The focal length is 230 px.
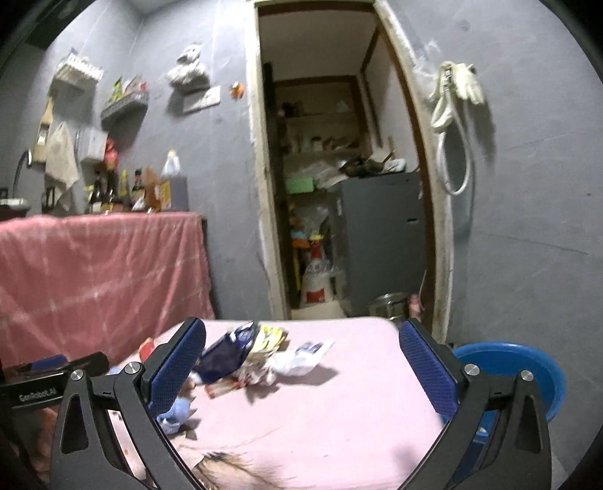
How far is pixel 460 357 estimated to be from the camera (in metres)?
0.333

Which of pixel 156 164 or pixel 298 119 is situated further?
pixel 298 119

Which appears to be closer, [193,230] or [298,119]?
[193,230]

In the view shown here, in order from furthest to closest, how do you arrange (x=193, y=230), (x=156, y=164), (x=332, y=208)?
(x=332, y=208), (x=156, y=164), (x=193, y=230)

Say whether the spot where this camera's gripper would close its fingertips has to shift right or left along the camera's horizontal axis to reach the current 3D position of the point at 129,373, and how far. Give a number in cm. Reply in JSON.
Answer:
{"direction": "left", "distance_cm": 5.9}

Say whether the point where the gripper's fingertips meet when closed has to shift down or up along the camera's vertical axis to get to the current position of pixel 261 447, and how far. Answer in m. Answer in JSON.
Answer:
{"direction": "down", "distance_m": 0.141}

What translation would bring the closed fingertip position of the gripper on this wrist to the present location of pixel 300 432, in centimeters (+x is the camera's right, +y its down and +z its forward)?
(0.0, 13.6, 4.1)

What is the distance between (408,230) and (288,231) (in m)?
0.850

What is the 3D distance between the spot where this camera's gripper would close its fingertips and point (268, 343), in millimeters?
243

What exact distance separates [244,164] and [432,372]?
0.867m

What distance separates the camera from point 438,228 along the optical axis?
2.776ft

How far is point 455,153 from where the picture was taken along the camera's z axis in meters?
0.722

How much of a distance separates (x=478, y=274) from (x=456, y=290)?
0.135 m

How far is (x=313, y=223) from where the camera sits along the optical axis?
2.043 m

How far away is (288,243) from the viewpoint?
1689 millimetres

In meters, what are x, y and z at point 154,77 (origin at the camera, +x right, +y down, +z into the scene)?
(-0.730, -0.877, 0.740)

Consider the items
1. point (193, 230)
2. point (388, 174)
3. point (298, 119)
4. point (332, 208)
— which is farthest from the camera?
point (298, 119)

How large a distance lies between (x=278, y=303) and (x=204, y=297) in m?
0.292

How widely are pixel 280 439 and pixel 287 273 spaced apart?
5.015 ft

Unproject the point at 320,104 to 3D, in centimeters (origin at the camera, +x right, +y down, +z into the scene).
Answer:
(20.8, -145.1, 196.9)

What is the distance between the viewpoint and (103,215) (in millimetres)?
330

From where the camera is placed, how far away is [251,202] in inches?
32.70

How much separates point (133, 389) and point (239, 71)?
1.085 meters

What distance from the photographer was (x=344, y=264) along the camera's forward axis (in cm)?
136.4

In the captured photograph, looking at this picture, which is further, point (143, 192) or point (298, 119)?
point (298, 119)

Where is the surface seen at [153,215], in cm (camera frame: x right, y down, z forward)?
(-36.5, -8.8, 49.5)

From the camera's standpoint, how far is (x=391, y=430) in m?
0.153
